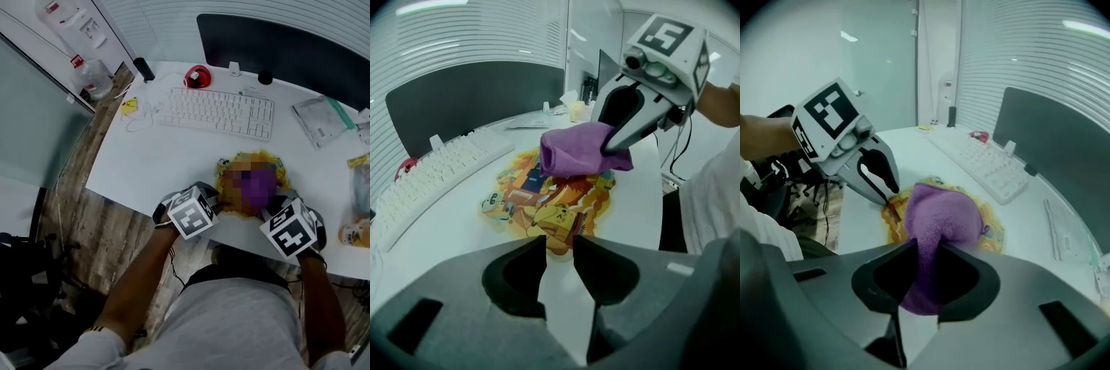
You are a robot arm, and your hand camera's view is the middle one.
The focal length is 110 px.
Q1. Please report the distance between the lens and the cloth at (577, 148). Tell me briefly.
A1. Looking through the camera, the cloth at (577, 148) is about 11.5 cm away.

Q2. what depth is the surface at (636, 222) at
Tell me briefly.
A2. The depth of the surface at (636, 222) is 12.8 cm.

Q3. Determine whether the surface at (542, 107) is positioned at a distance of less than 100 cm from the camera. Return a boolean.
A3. True

